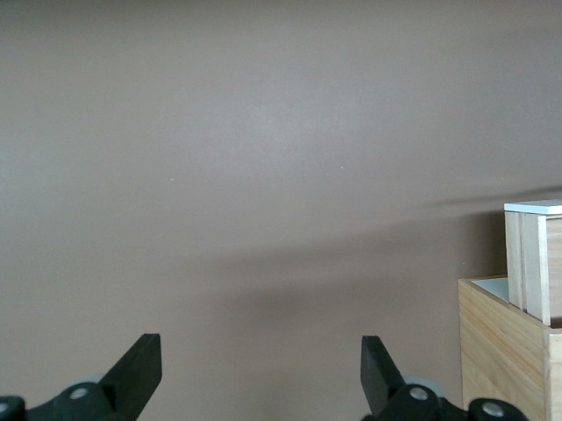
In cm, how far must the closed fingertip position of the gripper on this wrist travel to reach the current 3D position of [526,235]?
39.9

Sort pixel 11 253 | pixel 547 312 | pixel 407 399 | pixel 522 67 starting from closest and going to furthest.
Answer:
pixel 407 399 < pixel 547 312 < pixel 522 67 < pixel 11 253

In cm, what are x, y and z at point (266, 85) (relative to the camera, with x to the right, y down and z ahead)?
(-2.7, -20.1, 52.9)

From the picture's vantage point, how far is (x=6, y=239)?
1.858ft

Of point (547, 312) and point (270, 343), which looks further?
point (270, 343)

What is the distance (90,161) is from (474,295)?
64.1 cm

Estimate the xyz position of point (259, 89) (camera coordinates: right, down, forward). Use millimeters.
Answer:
(-38, -194, 530)

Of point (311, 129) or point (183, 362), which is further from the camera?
point (183, 362)

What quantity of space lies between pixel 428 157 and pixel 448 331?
0.967 ft

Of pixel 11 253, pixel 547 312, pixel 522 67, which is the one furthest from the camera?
pixel 11 253

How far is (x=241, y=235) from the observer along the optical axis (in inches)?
21.99

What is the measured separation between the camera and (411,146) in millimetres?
538

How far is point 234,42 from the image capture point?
52.2 cm

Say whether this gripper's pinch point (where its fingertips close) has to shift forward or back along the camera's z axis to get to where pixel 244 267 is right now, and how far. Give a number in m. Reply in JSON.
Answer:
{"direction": "forward", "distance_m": 0.400}

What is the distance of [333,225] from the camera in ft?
1.820

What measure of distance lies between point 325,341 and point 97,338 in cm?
39.3

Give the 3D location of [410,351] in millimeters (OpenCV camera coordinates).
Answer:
(216, 234, 577)

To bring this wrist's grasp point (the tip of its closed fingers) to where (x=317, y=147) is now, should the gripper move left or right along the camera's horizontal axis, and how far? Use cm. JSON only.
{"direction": "right", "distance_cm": 6.4}

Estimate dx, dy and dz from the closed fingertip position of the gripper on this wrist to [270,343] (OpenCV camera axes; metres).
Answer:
(-0.013, 0.158, 0.414)

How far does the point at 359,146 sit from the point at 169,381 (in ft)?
1.695

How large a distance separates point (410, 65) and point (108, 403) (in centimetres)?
56.5

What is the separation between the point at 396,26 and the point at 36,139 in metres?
0.596

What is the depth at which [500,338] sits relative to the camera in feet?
1.498

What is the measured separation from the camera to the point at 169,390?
0.594m

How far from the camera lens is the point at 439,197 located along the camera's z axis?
0.548m

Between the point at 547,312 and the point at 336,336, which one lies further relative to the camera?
the point at 336,336

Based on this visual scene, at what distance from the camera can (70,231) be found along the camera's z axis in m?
0.563
